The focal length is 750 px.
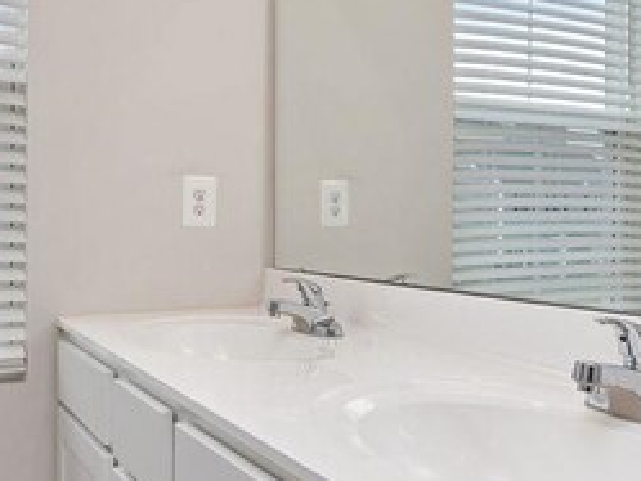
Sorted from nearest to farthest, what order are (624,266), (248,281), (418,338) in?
(624,266)
(418,338)
(248,281)

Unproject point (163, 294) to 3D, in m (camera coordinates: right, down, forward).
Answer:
(-0.38, 0.13, 1.76)

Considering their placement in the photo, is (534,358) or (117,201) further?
(117,201)

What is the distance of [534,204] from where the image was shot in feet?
4.28

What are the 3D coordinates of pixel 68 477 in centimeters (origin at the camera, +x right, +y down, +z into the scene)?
(-53, 50, 154)

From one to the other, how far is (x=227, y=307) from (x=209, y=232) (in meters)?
0.19

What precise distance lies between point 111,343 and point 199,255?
0.50m

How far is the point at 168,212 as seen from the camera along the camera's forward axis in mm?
1762

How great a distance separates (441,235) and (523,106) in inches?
11.1

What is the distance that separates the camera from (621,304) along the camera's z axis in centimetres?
113

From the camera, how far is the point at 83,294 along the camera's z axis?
5.45ft

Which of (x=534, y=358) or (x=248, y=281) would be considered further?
(x=248, y=281)

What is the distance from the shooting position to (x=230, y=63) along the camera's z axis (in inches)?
72.6

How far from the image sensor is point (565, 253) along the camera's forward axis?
1.22 metres

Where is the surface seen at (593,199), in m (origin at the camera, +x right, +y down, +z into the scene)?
(0.41, -0.06, 1.20)

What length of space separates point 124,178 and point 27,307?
1.19ft

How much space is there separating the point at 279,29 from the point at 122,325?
0.85 metres

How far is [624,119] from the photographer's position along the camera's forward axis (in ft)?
3.81

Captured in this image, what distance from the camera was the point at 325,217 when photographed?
1780 millimetres

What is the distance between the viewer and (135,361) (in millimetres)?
1179

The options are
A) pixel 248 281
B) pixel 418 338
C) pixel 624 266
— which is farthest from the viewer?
pixel 248 281

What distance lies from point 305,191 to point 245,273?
10.1 inches

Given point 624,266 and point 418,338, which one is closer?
point 624,266
